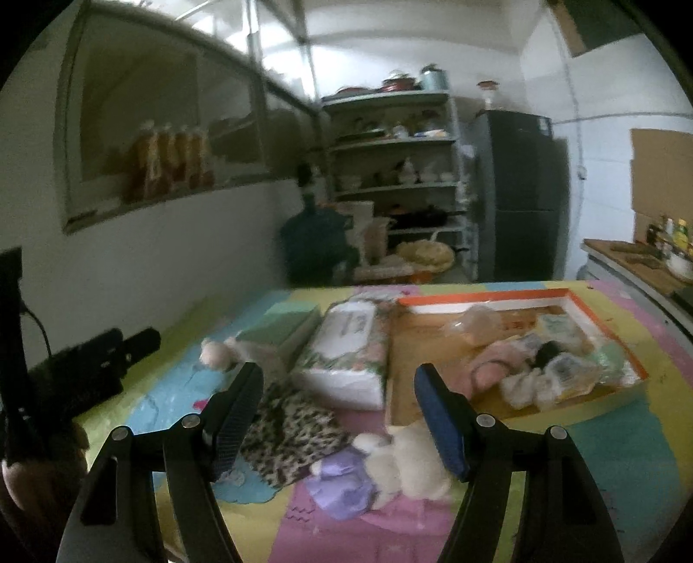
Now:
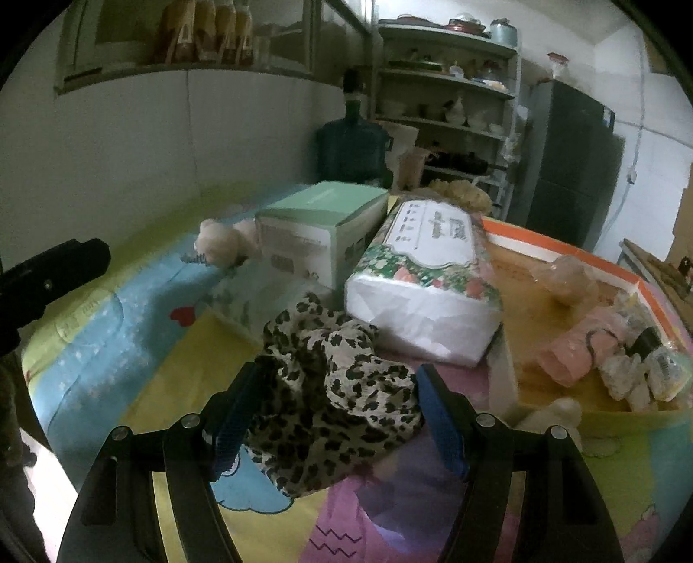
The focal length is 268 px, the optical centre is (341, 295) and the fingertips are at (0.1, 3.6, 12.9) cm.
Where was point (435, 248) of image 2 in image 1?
[339, 344]
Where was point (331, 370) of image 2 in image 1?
[285, 417]
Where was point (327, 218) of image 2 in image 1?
[275, 338]
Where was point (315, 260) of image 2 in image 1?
[274, 362]
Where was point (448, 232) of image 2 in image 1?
[352, 329]
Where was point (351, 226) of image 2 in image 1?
[291, 339]
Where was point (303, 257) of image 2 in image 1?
[268, 361]
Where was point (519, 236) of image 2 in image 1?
[436, 301]
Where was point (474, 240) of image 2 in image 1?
[370, 329]
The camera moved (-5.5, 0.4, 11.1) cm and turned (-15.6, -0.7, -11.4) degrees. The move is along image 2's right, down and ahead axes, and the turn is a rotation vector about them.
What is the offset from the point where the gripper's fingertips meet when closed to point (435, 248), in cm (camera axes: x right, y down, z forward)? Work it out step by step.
Match in image 1: (339, 344)
Lens distortion: small
Without the rotation = (339, 344) rotated by (15.6, 0.7, 11.4) degrees = (340, 270)
Shift in x = 340 - 435 = -95 px
Pixels from centre = 340 - 341 = -1 px
Depth = (focal length × move right - pixels from centre × move ahead) / shift = (268 × (-5.5) - (-1) × 11.1) / (-95) = (-1474 - (-11.1)) / (-95) = -1462.9 / (-95) = 15.4 cm
Right of the camera ≈ 5.7 cm
Down from the camera ≈ -2.9 cm
From the fingertips = (right, down, depth) - fingertips = (5.7, -2.9, 15.4) - (0.1, 3.6, 12.9) = (5.6, -6.5, 2.5) cm
Between the fingers? no
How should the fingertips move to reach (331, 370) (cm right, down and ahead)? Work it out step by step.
Match in image 1: (285, 417)
Lens distortion: too large to triangulate
Depth ≈ 11.0 cm
Right of the camera = (x - centre x) × depth / focal length = (331 - 341) × 11.0 / 268 = -0.4 cm
Down from the camera = (y - centre y) × depth / focal length = (370 - 295) × 11.0 / 268 = 3.1 cm
From the fingertips = (right, down, depth) - fingertips = (-0.4, 3.1, 11.0) - (0.1, 3.6, 12.9) = (-0.5, -0.5, -1.9) cm
Between the fingers? yes
